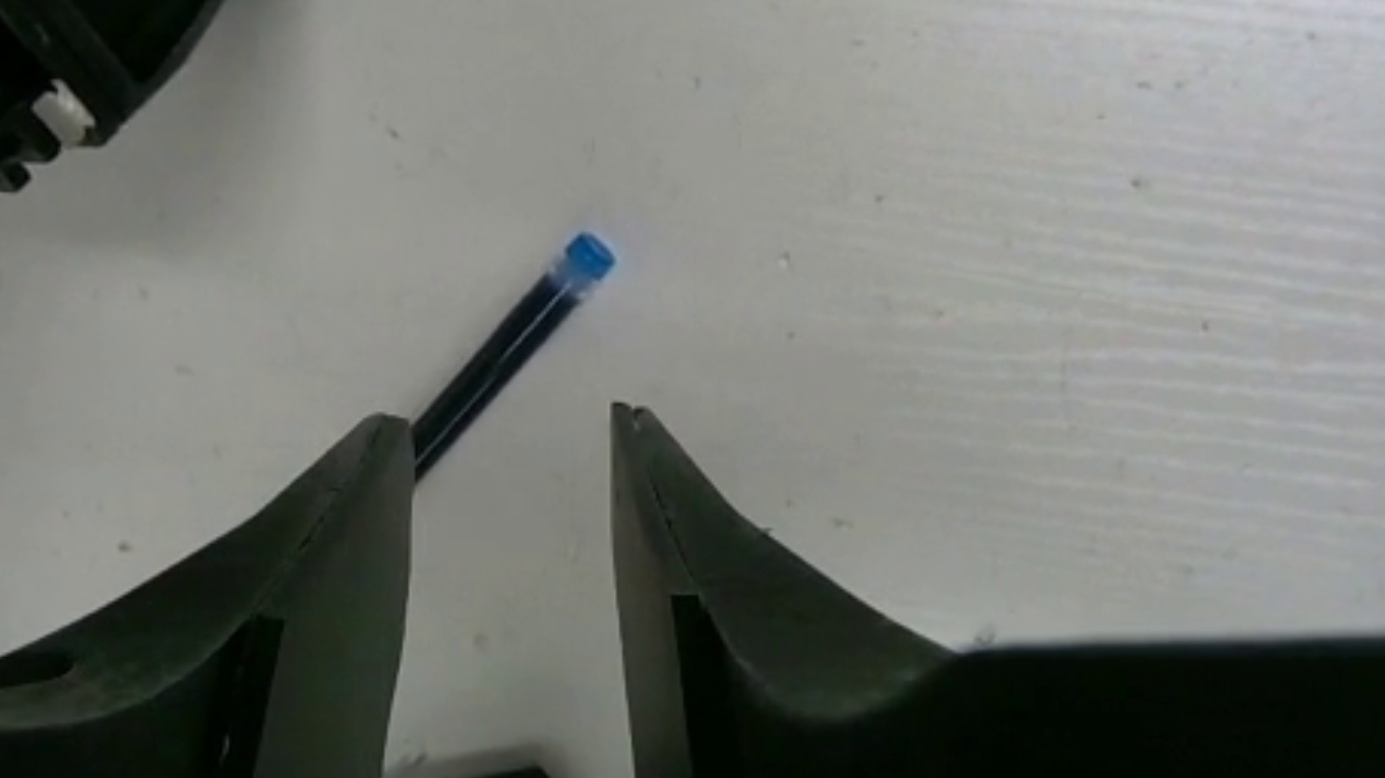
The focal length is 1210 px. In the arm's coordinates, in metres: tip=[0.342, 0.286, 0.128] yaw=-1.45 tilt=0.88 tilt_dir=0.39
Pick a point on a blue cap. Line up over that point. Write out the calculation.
Blue cap: at (590, 260)
Where the gripper would land: (686, 357)
Gap right in the image ≈ -0.019 m
Gap up in the image ≈ 0.020 m
Image right, in the arm's axes = (cos(yaw), sin(yaw)) = (cos(-1.45), sin(-1.45)) = (0.121, -0.993)
Image up, in the arm's axes = (-sin(yaw), cos(yaw)) = (0.993, 0.121)
Move = gap right · image right + gap up · image up = -0.019 · (0.121, -0.993) + 0.020 · (0.993, 0.121) = (0.018, 0.021) m
Goal = tip + move = (0.342, 0.286) + (0.018, 0.021) = (0.360, 0.307) m
Distance to move = √(0.018² + 0.021²) = 0.028 m
Lined up already (within 0.02 m)? 0.028 ≥ 0.02, so no
